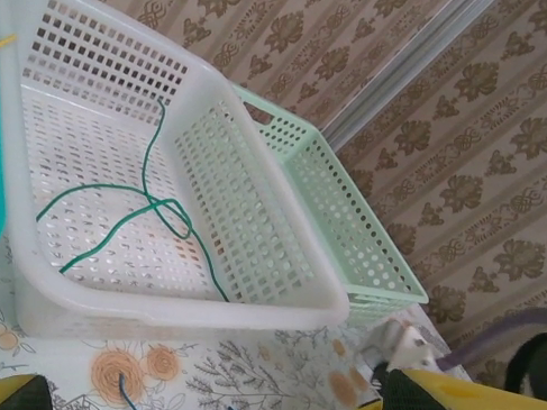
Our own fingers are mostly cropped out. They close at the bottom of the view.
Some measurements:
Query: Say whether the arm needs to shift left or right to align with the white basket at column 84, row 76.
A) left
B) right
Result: A) left
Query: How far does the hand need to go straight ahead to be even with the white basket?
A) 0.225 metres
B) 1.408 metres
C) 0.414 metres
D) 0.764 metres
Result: C) 0.414 metres
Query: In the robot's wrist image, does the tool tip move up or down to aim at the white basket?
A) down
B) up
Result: B) up
